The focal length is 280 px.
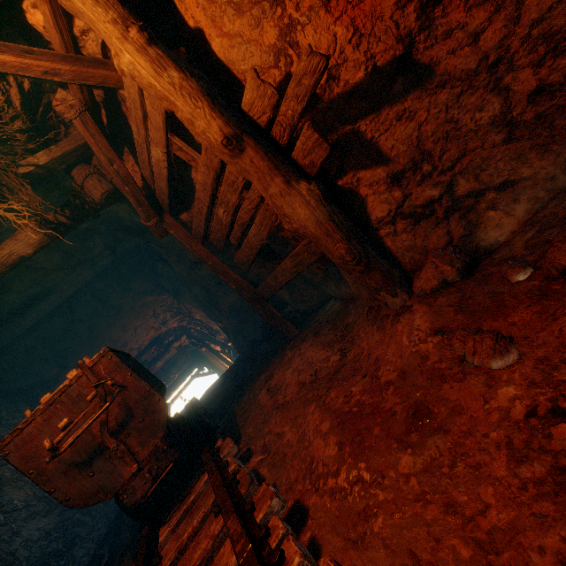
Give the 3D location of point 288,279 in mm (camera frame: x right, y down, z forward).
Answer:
(72, -39, 3537)

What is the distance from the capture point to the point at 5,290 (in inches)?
208

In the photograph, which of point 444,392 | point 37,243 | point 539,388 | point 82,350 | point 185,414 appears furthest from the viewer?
point 82,350

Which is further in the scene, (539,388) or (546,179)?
(546,179)

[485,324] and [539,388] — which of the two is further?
[485,324]

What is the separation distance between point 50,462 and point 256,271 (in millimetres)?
3717

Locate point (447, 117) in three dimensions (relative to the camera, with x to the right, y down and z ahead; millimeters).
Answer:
(1050, -1056, 1802)

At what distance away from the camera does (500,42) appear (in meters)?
1.47

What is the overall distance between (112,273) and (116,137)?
552 centimetres

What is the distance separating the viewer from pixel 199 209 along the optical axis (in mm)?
3650

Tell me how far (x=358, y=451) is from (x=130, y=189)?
401cm

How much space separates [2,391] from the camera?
7.20m

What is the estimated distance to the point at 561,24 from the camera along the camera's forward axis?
1330mm

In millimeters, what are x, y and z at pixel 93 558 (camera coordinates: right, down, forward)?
(-2844, 4130, 4242)

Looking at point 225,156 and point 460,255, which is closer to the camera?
point 460,255

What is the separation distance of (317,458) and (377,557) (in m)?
0.79

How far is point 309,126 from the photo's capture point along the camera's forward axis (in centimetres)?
188

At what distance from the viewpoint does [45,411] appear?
2307 mm

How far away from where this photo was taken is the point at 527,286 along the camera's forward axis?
1.45 m

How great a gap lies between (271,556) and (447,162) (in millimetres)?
2417

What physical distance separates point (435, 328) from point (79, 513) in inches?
287

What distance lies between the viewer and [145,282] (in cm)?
931

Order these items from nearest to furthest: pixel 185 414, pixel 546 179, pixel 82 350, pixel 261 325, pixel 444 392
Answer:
pixel 444 392 → pixel 546 179 → pixel 185 414 → pixel 261 325 → pixel 82 350
